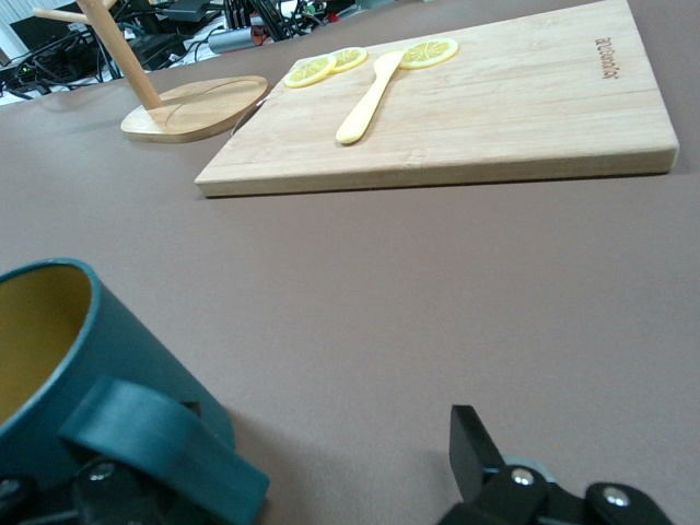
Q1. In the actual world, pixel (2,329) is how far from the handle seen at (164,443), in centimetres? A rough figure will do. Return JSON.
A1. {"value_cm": 9}

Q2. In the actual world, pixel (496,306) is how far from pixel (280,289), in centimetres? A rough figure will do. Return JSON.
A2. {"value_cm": 12}

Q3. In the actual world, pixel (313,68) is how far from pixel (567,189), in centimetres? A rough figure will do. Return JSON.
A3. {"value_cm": 31}

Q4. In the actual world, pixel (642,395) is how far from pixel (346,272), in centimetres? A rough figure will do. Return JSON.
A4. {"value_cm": 15}

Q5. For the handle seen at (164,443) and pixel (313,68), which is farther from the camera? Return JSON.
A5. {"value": "pixel (313,68)"}

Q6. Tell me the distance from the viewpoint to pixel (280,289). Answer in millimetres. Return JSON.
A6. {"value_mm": 251}

